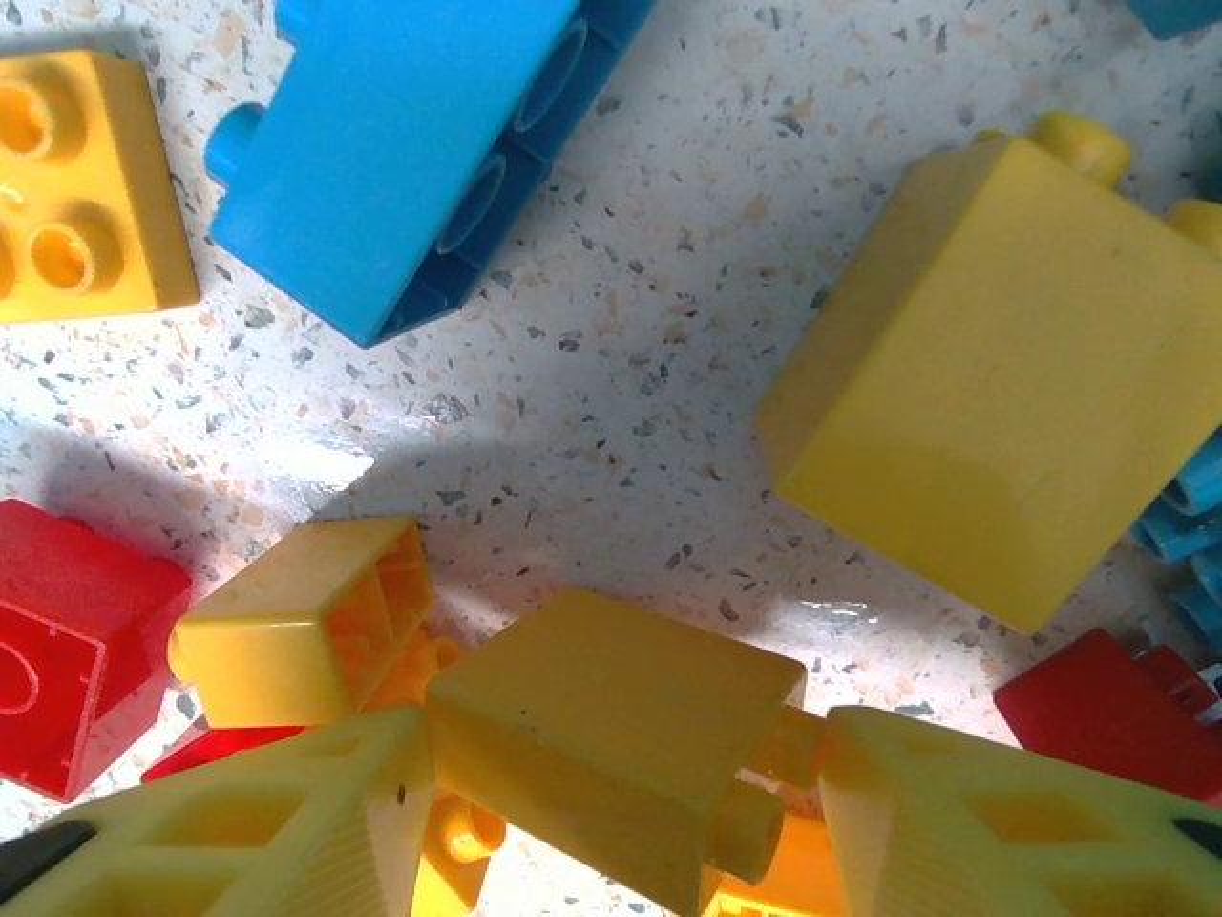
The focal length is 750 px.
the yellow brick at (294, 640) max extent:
4 centimetres.
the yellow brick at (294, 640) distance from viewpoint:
9 centimetres.
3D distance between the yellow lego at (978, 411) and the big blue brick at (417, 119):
6 centimetres.
